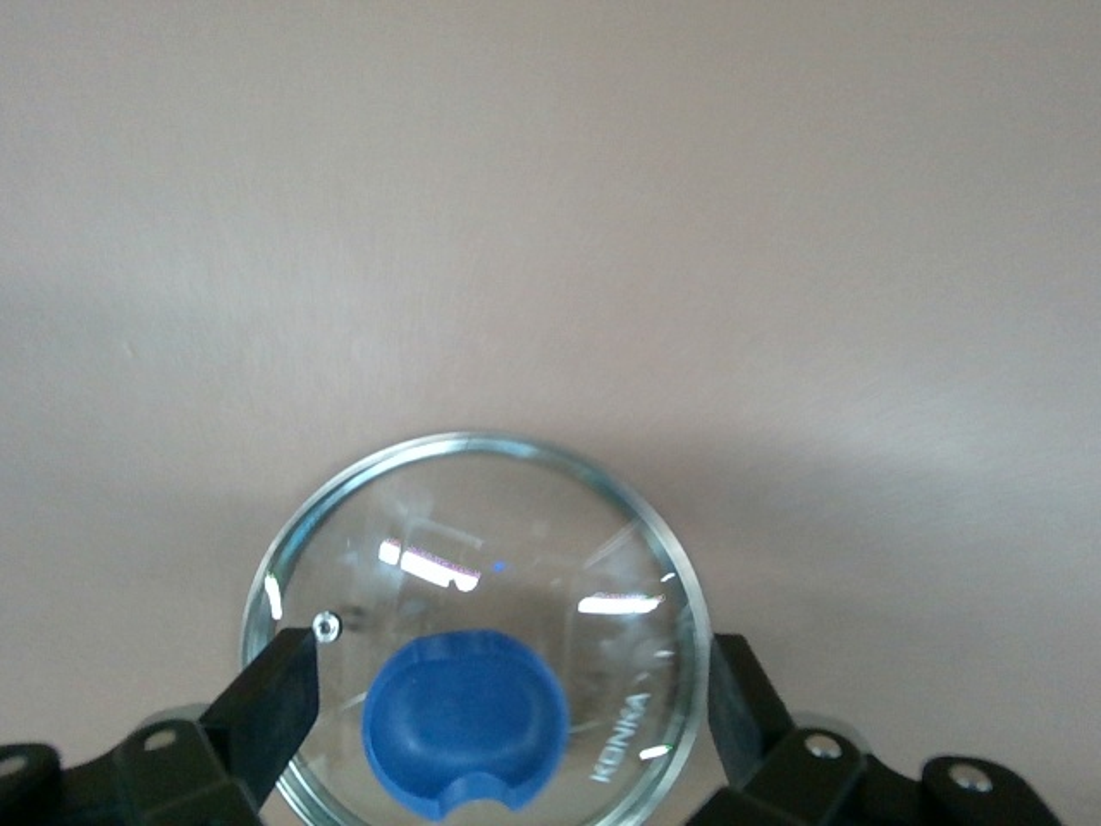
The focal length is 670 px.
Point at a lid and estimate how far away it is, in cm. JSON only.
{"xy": [503, 606], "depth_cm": 25.6}
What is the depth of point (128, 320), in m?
0.248
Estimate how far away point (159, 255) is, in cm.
24.8
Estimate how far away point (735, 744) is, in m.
0.128
